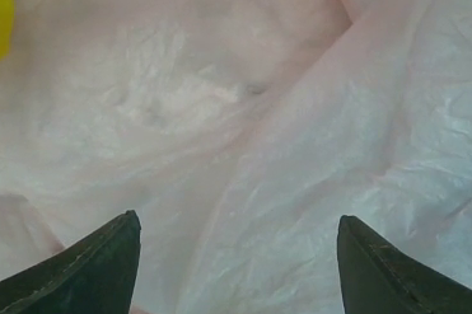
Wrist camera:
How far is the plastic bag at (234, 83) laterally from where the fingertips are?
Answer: 0.7 centimeters to the left.
